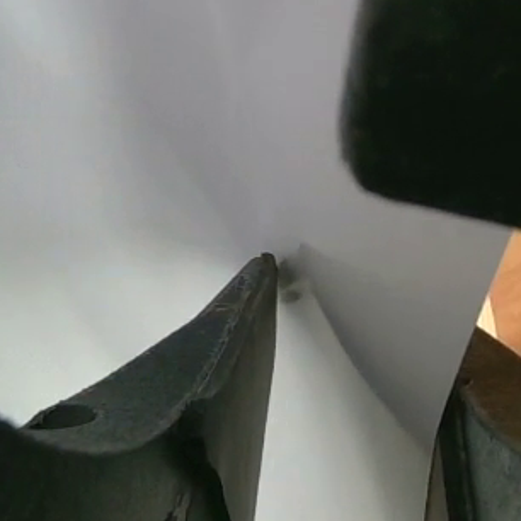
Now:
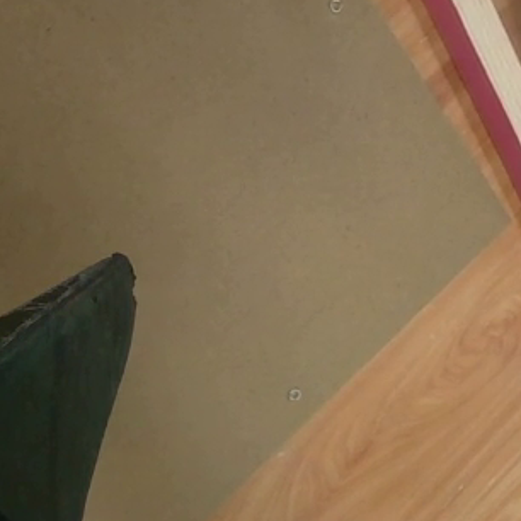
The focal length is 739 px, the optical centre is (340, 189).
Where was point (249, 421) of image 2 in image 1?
out of view
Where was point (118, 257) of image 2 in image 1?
on the gripper
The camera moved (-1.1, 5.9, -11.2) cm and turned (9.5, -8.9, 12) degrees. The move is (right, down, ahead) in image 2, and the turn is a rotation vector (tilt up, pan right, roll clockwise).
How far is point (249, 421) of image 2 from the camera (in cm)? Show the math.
In image 1: out of view, so can't triangulate
Depth ≈ 27.5 cm
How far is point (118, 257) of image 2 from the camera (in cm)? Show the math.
In image 1: it moves with the camera, so can't triangulate
Depth ≈ 14.6 cm
